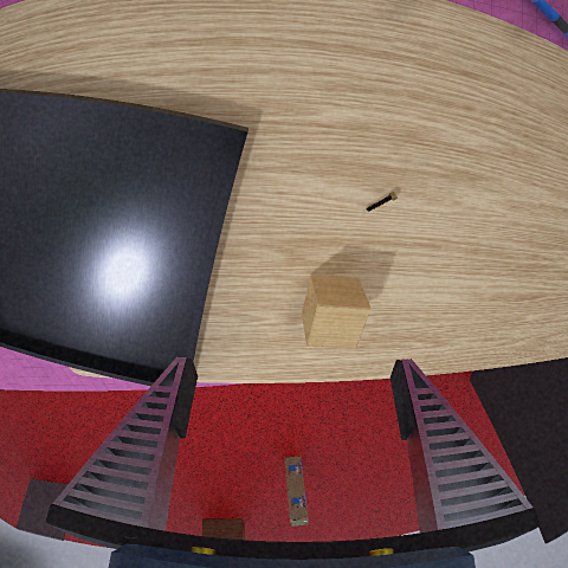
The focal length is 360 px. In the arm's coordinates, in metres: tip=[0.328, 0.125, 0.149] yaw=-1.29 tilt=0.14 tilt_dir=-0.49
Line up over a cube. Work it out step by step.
Cube: pixel (334, 311)
Where the gripper would land: (273, 195)
Gap right in the image ≈ 0.040 m
Gap up in the image ≈ -0.074 m
Image right, in the arm's axes = (cos(yaw), sin(yaw)) = (cos(-1.29), sin(-1.29)) = (0.277, -0.961)
Image up, in the arm's axes = (-sin(yaw), cos(yaw)) = (0.961, 0.277)
Move = gap right * image right + gap up * image up = 0.040 * (0.277, -0.961) + (-0.074) * (0.961, 0.277) = (-0.060, -0.059) m
New position = tip + move = (0.328, 0.125) + (-0.060, -0.059) = (0.268, 0.066) m
Distance to move = sqrt((-0.060)^2 + (-0.059)^2) = 0.084 m
Lined up before moving (within 0.02 m)? 0.084 >= 0.02, so no
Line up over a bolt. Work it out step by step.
Bolt: pixel (382, 201)
Where the gripper would land: (273, 195)
Gap right in the image ≈ 0.079 m
Gap up in the image ≈ -0.005 m
Image right, in the arm's axes = (cos(yaw), sin(yaw)) = (cos(-1.29), sin(-1.29)) = (0.277, -0.961)
Image up, in the arm's axes = (-sin(yaw), cos(yaw)) = (0.961, 0.277)
Move = gap right * image right + gap up * image up = 0.079 * (0.277, -0.961) + (-0.005) * (0.961, 0.277) = (0.017, -0.077) m
New position = tip + move = (0.328, 0.125) + (0.017, -0.077) = (0.345, 0.048) m
Distance to move = sqrt(0.017^2 + (-0.077)^2) = 0.079 m
Lined up before moving (within 0.02 m)? 0.079 >= 0.02, so no
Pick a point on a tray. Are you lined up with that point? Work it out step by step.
Tray: pixel (91, 225)
Where the gripper would land: (273, 195)
Gap right in the image ≈ -0.139 m
Gap up in the image ≈ -0.012 m
Image right, in the arm's axes = (cos(yaw), sin(yaw)) = (cos(-1.29), sin(-1.29)) = (0.277, -0.961)
Image up, in the arm's axes = (-sin(yaw), cos(yaw)) = (0.961, 0.277)
Move = gap right * image right + gap up * image up = -0.139 * (0.277, -0.961) + (-0.012) * (0.961, 0.277) = (-0.050, 0.130) m
New position = tip + move = (0.328, 0.125) + (-0.050, 0.130) = (0.278, 0.255) m
Distance to move = sqrt((-0.050)^2 + 0.130^2) = 0.139 m
Lined up (within 0.02 m)? 0.139 >= 0.02, so no
